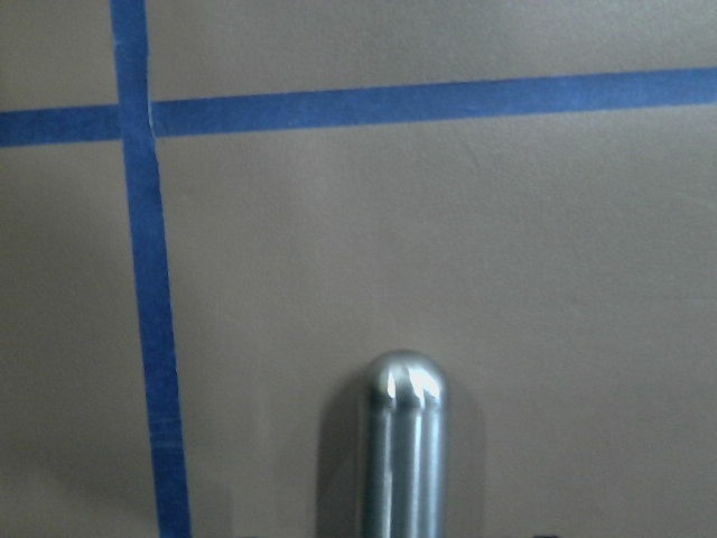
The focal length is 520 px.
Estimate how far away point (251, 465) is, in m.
0.152
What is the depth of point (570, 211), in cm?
14.5
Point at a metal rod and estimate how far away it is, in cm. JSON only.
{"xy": [407, 395], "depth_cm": 13.4}
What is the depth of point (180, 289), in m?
0.149
